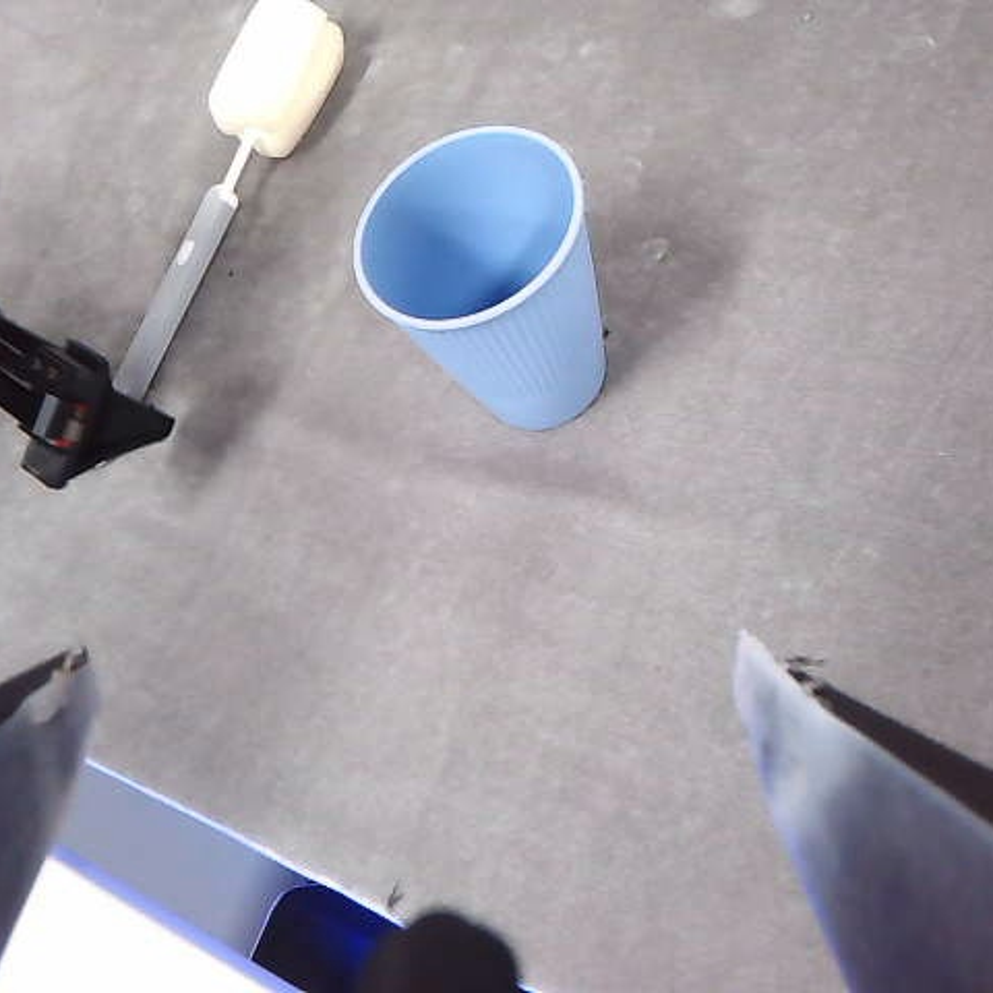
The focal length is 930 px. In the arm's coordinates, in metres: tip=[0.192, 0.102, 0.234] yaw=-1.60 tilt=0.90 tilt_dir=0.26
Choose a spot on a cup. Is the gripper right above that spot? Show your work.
Cup: pixel (493, 282)
Where the gripper would land: (637, 857)
Offset right in the image: about -0.035 m
Offset up in the image: about 0.227 m
Image right, in the arm's axes = (cos(yaw), sin(yaw)) = (cos(-1.60), sin(-1.60)) = (-0.029, -1.000)
Image up, in the arm's axes = (-sin(yaw), cos(yaw)) = (1.000, -0.029)
Move = offset right * image right + offset up * image up = -0.035 * (-0.029, -1.000) + 0.227 * (1.000, -0.029) = (0.228, 0.028) m
Goal = tip + move = (0.192, 0.102) + (0.228, 0.028) = (0.420, 0.130) m
Length of the move = sqrt(0.228^2 + 0.028^2) = 0.230 m
Lined up (within 0.02 m)? 0.230 >= 0.02, so no
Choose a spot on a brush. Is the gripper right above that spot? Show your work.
Brush: pixel (191, 282)
Where the gripper would land: (637, 857)
Offset right in the image: about -0.211 m
Offset up in the image: about 0.297 m
Image right, in the arm's axes = (cos(yaw), sin(yaw)) = (cos(-1.60), sin(-1.60)) = (-0.029, -1.000)
Image up, in the arm's axes = (-sin(yaw), cos(yaw)) = (1.000, -0.029)
Move = offset right * image right + offset up * image up = -0.211 * (-0.029, -1.000) + 0.297 * (1.000, -0.029) = (0.303, 0.202) m
Goal = tip + move = (0.192, 0.102) + (0.303, 0.202) = (0.495, 0.304) m
Length of the move = sqrt(0.303^2 + 0.202^2) = 0.364 m
Lined up (within 0.02 m)? 0.364 >= 0.02, so no
